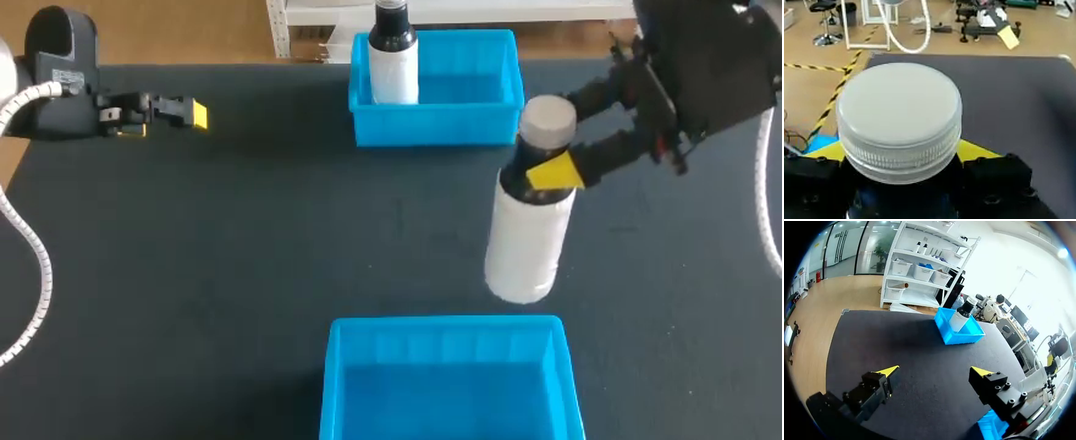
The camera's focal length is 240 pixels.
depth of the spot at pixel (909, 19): 2973 millimetres.
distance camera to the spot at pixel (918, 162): 77 millimetres.
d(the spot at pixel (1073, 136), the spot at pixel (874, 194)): 523 millimetres.
